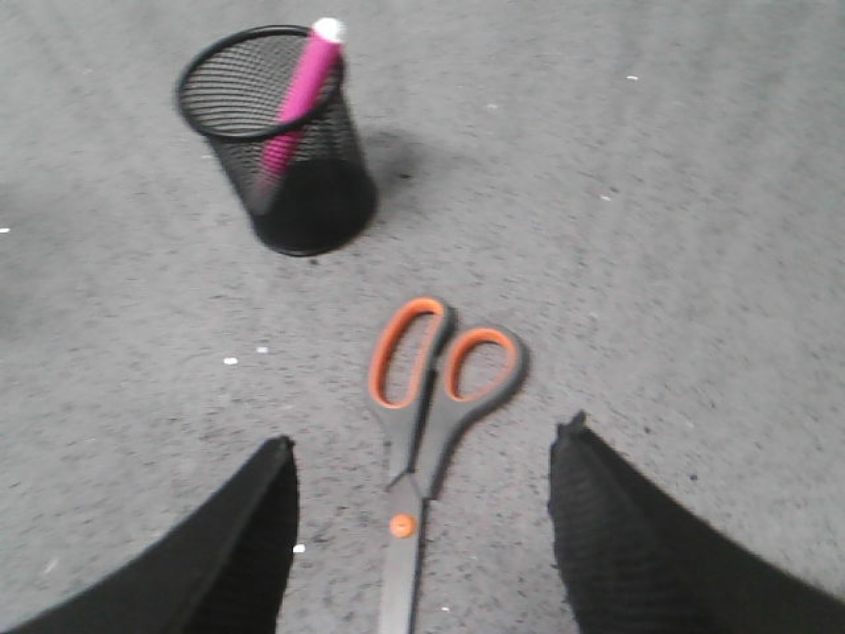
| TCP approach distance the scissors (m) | 0.173 |
